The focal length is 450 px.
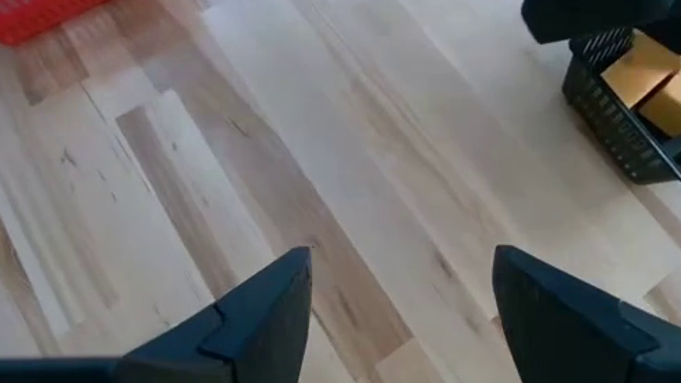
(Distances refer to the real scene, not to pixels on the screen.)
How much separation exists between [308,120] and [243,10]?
10.6cm

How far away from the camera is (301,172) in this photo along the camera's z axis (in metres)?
0.305

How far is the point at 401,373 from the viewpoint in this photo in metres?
0.264

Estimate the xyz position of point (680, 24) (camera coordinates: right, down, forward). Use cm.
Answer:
(19.4, -9.6, 24.4)

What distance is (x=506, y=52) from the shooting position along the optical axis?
333 millimetres

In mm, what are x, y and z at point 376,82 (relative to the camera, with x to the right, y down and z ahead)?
(27, -78, 326)

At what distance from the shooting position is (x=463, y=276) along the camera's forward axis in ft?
0.924

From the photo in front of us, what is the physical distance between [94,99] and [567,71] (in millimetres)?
328

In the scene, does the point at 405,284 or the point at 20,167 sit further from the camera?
the point at 20,167

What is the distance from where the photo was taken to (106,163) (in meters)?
0.308

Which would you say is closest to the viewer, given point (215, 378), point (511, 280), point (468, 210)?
point (215, 378)

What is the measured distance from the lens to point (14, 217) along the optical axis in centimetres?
29.6

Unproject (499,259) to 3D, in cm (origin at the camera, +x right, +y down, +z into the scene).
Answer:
(3.6, 1.5, 10.1)

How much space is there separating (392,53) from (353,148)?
0.082 meters

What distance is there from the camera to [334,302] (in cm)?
27.8

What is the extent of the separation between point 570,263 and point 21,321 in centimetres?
33.8

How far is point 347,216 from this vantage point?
0.295m

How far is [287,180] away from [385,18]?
14.8 centimetres

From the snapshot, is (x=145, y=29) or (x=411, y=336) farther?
(x=145, y=29)

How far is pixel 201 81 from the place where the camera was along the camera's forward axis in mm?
327

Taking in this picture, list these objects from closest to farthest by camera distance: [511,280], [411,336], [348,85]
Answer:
1. [511,280]
2. [411,336]
3. [348,85]

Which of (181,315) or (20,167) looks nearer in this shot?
(181,315)

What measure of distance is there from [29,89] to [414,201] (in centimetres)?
27.8
